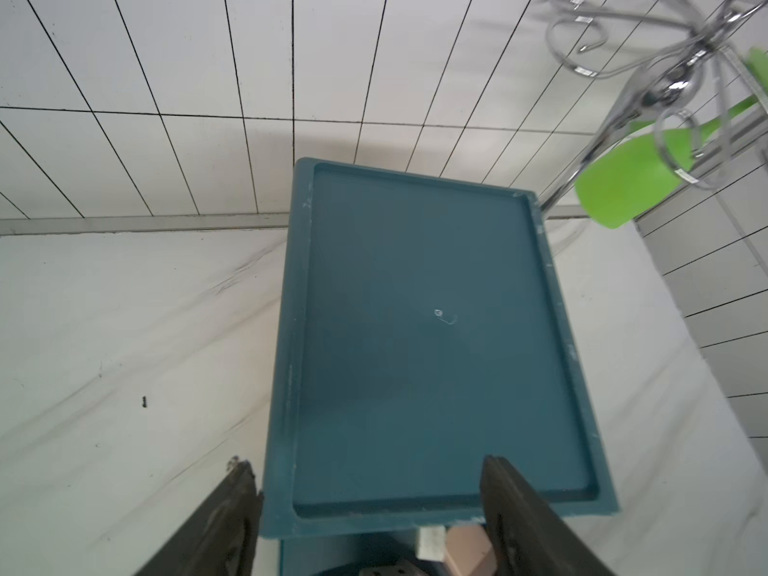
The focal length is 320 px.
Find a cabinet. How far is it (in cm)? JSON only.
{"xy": [425, 325], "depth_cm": 20.9}
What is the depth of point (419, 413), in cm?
18.6
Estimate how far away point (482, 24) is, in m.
0.313
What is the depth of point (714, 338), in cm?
55.4
